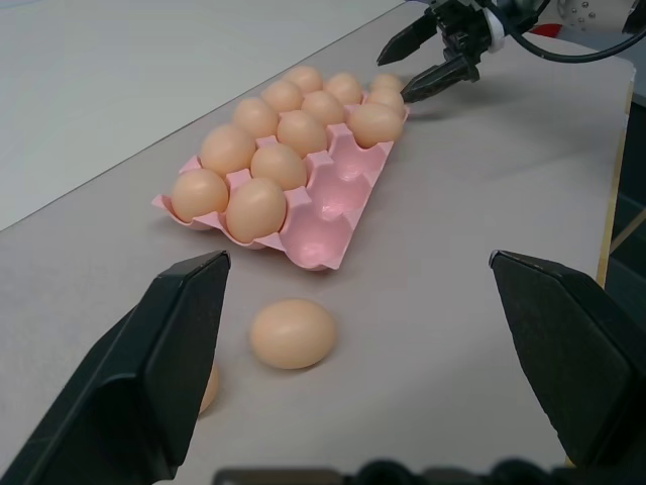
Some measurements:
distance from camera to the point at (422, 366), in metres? 0.24m.
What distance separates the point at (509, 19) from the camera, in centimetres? 37cm.
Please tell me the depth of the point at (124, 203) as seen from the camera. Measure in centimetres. 31cm.
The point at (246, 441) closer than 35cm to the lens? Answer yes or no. Yes.
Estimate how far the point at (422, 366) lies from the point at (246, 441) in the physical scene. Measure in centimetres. 11cm.
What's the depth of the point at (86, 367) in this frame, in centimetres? 6cm.
